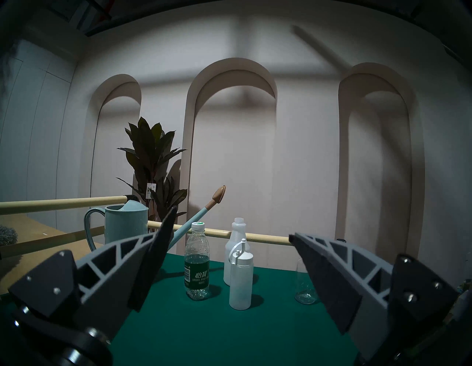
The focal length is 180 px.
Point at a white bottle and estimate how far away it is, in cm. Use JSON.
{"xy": [241, 264], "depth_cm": 38.4}
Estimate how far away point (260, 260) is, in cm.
148.1
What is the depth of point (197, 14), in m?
1.60
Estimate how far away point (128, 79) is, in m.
1.79
